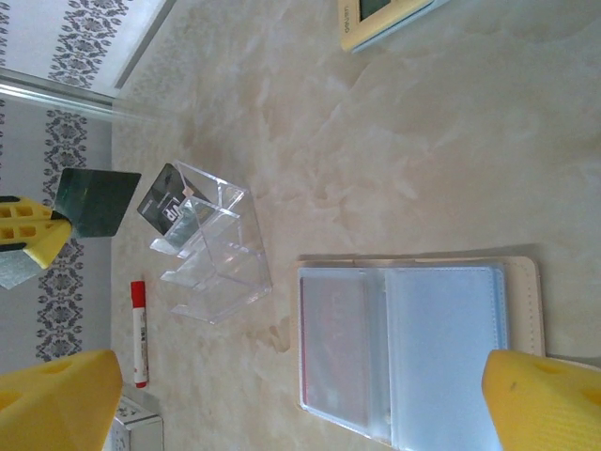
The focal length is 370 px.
closer to viewer the held card at pixel column 96, row 201 vs the reddish credit card at pixel column 336, row 343 = the reddish credit card
the spot at column 268, row 437 depth (from camera) = 0.29 metres
nearest to cam (the spot at column 300, row 109|the spot at column 420, row 360) = the spot at column 420, row 360
direct distance the holder at pixel column 441, row 349–the reddish credit card at pixel column 336, row 343 = 0.07 metres
camera depth of the red marker at pixel column 138, row 329 = 0.51 metres
lens-to-holder at pixel column 441, row 349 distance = 0.18 metres
